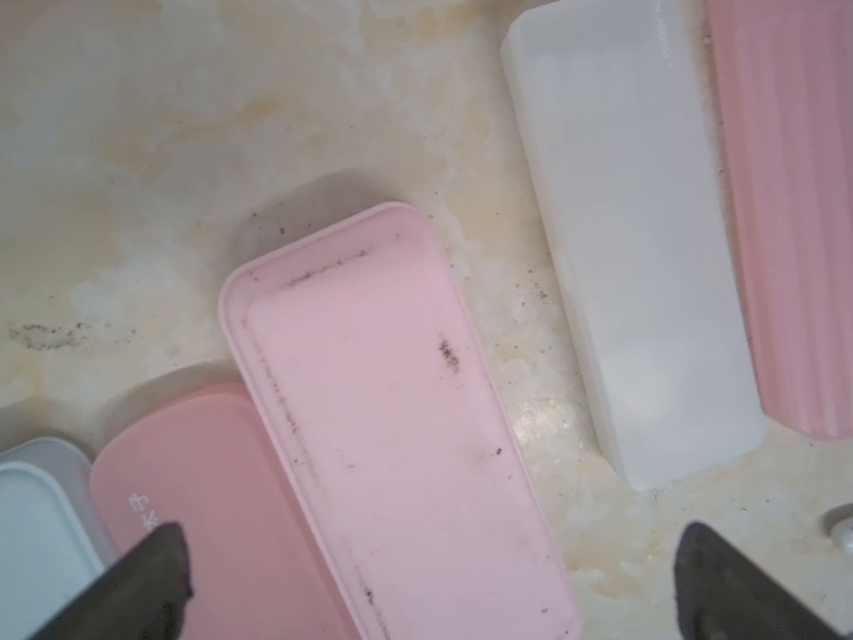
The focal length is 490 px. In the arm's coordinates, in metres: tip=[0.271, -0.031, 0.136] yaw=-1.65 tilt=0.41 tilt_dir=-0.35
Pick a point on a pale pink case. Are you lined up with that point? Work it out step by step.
Pale pink case: at (383, 403)
Spot straight below the gripper: (385, 372)
Gap right in the picture ≈ -0.001 m
Gap up in the picture ≈ -0.012 m
Picture right, in the arm's axes = (cos(yaw), sin(yaw)) = (cos(-1.65), sin(-1.65)) = (-0.079, -0.997)
Picture up, in the arm's axes = (-sin(yaw), cos(yaw)) = (0.997, -0.079)
Move = gap right × picture right + gap up × picture up = -0.001 × (-0.079, -0.997) + (-0.012) × (0.997, -0.079) = (-0.012, 0.002) m
Goal = tip + move = (0.271, -0.031) + (-0.012, 0.002) = (0.259, -0.029) m
Length of the move = √((-0.012)² + 0.002²) = 0.012 m
Lined up (within 0.02 m)? 0.012 < 0.02, so yes
